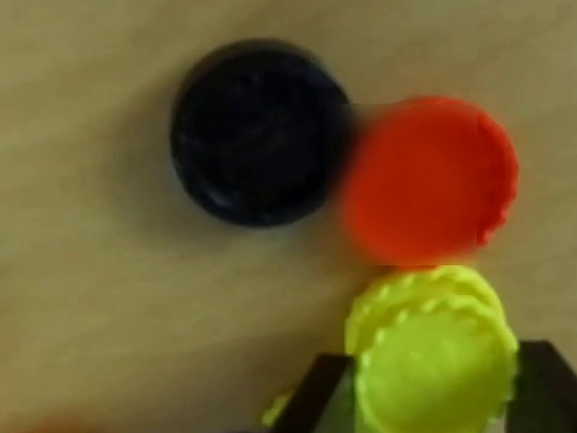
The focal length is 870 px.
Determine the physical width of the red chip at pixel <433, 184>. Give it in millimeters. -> 32 millimeters
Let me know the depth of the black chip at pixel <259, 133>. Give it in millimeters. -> 148 millimeters
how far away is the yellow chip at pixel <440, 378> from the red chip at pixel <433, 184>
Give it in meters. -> 0.037 meters
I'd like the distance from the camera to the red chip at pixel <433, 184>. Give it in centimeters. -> 16.0 centimeters
